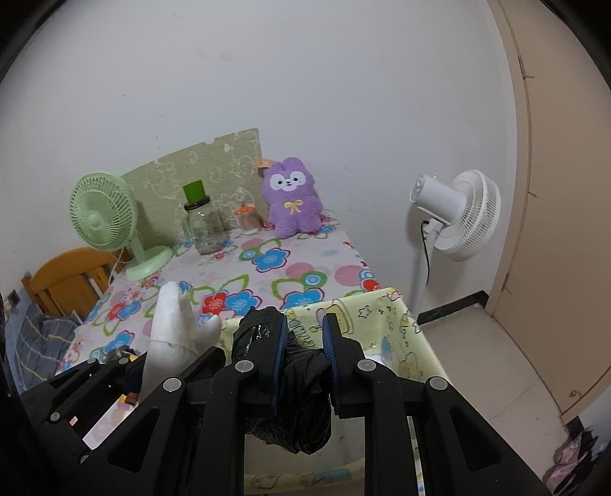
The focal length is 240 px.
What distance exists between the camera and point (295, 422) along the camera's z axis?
81 millimetres

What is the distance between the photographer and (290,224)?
0.561 m

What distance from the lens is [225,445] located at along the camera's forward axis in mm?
43

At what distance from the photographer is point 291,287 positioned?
1.336 feet

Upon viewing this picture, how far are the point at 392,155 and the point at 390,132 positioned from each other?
0.247ft

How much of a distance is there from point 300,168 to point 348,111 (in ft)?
0.749

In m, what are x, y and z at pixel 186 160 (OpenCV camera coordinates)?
(-0.341, -0.296, 0.578)

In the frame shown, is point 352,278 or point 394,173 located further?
point 394,173

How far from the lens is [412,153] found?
0.651 m

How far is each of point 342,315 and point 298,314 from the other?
4.3 cm

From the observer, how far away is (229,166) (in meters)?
0.612

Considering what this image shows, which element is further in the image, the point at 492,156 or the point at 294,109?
the point at 492,156

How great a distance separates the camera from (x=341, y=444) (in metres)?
0.168

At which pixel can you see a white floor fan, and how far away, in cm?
(455, 214), 55.6 cm

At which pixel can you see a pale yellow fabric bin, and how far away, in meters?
(382, 317), 0.229 meters

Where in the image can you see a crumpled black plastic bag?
(298, 382)

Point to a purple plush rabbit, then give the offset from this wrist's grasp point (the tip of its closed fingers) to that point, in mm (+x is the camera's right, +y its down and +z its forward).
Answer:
[292, 202], offset (-27, -178, 427)

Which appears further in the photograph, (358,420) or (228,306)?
(228,306)

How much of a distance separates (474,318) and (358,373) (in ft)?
4.549

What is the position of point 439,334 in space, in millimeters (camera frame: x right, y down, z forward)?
(709, 380, 1040)

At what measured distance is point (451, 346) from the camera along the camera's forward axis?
95.5 centimetres
